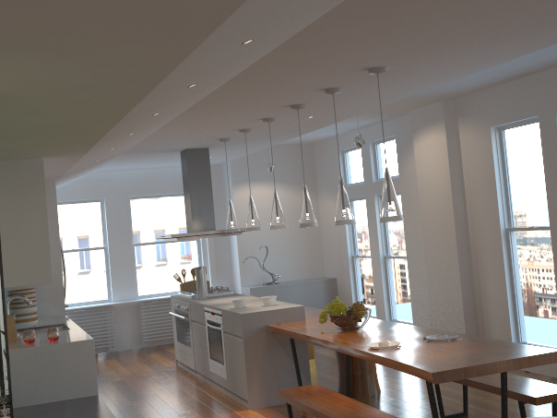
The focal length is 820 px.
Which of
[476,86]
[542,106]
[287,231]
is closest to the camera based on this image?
[542,106]

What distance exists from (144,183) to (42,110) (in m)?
7.73

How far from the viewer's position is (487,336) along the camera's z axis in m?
8.25

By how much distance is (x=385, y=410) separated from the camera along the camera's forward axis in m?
6.69

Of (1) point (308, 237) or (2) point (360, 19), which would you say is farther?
(1) point (308, 237)

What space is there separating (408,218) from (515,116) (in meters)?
2.40

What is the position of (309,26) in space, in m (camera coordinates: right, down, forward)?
(0.15, -0.88, 3.92)

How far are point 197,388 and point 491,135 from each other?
3862mm

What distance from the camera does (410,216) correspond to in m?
9.54

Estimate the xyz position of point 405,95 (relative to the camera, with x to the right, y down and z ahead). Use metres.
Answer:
(1.03, -0.92, 6.57)

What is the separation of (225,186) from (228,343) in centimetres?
469

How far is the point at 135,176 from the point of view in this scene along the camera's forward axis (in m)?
11.8

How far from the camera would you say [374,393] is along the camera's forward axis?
7301mm

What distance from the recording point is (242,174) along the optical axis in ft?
38.6

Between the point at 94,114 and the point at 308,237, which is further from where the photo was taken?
the point at 308,237

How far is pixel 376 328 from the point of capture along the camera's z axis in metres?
6.38

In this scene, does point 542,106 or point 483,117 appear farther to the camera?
point 483,117

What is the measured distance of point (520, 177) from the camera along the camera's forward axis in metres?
7.70

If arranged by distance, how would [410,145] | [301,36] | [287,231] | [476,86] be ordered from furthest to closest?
[287,231]
[410,145]
[476,86]
[301,36]

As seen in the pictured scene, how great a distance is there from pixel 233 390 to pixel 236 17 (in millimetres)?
5427

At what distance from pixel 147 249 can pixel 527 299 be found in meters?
5.98

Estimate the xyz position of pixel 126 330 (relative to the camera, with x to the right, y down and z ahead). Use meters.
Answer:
(-2.14, 1.72, 11.67)

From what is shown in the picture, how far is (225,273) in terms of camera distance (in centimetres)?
1209
